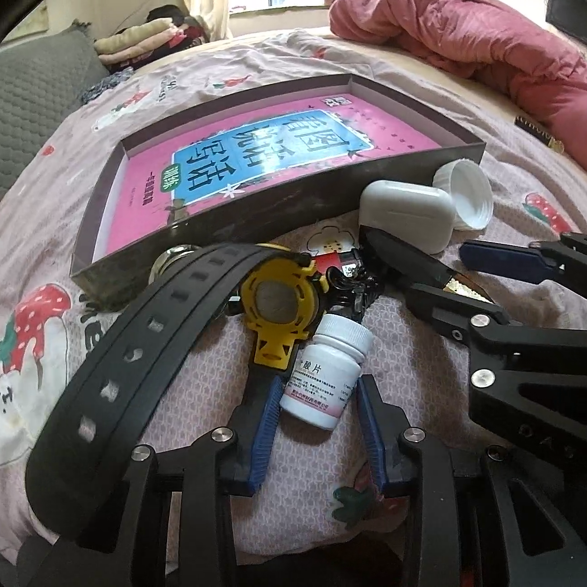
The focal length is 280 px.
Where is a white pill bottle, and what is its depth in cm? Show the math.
Position in the image: (327, 370)
Edges: (304, 421), (350, 319)
Size in the image = √((350 − 304)² + (421 − 319)²) = 112 px
Physical size ≈ 4.5 cm
Distance = focal length × physical size ÷ size in the image = 280 × 4.5 ÷ 112 = 11.2 cm
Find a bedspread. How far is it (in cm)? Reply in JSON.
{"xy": [302, 494], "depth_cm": 10.6}
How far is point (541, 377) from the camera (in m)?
0.06
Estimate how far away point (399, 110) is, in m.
0.23
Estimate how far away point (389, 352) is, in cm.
13.0
